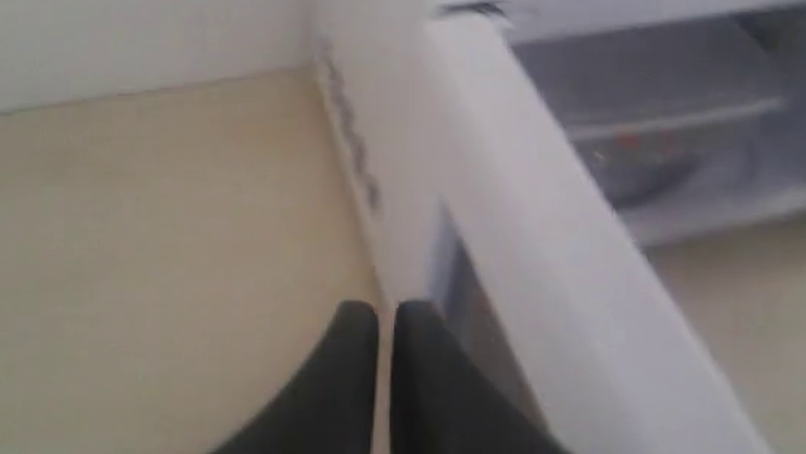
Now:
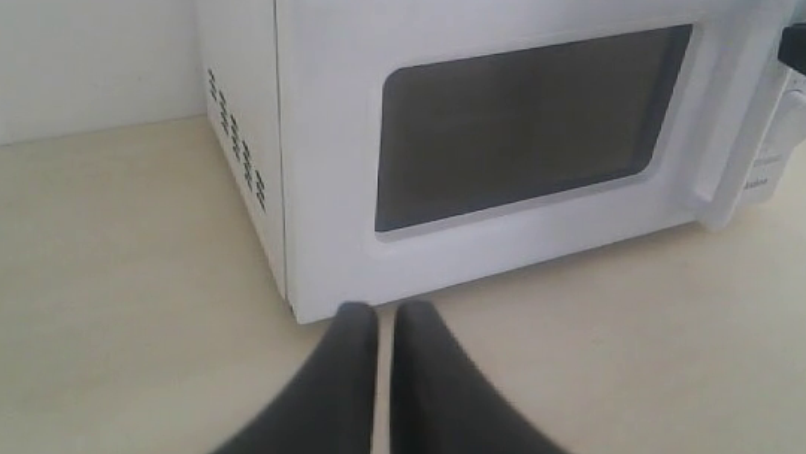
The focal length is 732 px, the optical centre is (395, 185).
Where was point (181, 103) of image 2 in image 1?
[285, 57]
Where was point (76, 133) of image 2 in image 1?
[178, 87]
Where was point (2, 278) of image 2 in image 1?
[110, 262]
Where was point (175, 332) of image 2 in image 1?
[286, 340]
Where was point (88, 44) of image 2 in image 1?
out of view
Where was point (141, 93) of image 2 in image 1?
[244, 47]
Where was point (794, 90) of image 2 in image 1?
out of view
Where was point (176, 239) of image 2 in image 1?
[284, 225]
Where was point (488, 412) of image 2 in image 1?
on the gripper
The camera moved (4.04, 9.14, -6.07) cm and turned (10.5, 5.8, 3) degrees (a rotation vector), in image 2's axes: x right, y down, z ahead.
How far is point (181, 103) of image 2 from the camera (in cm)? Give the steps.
In image 1: (285, 57)
Lens distortion: small
Without the rotation = (285, 57) rotated by (-10.5, -5.8, -3) degrees = (207, 199)
Parallax in y = 199 - 103 = 96 px
Pixels from centre = 199 - 185 = 14 px
Depth = (focal length * move down - pixels from centre * move ahead) / parallax = (732 * 9.14 - 14 * (-6.07)) / 96 = (6690.48 - (-84.98)) / 96 = 6775.46 / 96 = 70.6 cm
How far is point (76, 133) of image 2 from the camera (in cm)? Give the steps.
In image 1: (178, 87)
Lens distortion: small
Without the rotation = (178, 87) rotated by (-10.5, -5.8, -3) degrees = (95, 235)
Parallax in y = 235 - 133 = 102 px
Pixels from centre = 235 - 185 = 50 px
Depth = (focal length * move down - pixels from centre * move ahead) / parallax = (732 * 9.14 - 50 * (-6.07)) / 102 = (6690.48 - (-303.5)) / 102 = 6993.98 / 102 = 68.6 cm
